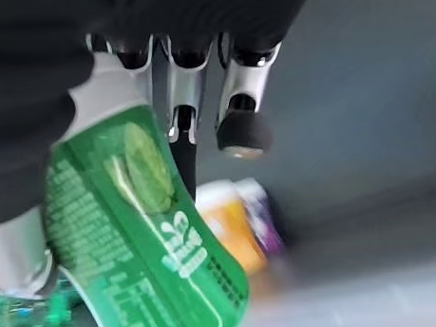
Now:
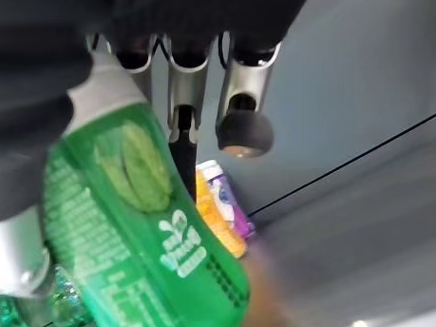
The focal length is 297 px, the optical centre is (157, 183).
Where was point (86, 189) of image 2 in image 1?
moved
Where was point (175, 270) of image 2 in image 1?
moved
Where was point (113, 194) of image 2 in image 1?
moved
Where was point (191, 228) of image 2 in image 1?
on the gripper
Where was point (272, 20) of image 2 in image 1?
on the gripper
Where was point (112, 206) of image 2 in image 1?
moved
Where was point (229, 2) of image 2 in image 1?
on the gripper
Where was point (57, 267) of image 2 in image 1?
on the gripper
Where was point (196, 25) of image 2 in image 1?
on the gripper
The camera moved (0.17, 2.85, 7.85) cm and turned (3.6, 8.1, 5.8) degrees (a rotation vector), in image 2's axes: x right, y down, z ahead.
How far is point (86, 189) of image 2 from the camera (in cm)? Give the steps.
Same point in image 1: it moved, so can't triangulate
Depth ≈ 7.6 cm
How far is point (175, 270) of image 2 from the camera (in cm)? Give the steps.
Same point in image 1: it moved, so can't triangulate
Depth ≈ 8.0 cm
